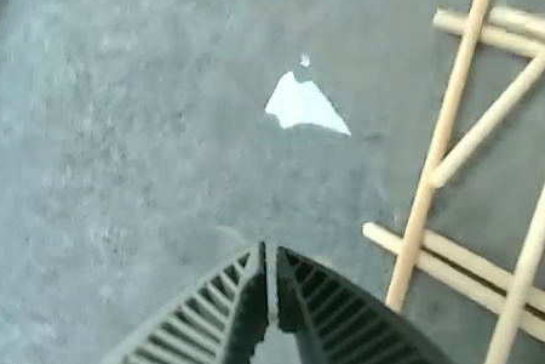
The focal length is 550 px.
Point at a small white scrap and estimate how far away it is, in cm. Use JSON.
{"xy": [297, 102], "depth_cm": 20.9}
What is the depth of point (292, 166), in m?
0.202
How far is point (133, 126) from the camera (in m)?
0.220
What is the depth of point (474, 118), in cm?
19.0
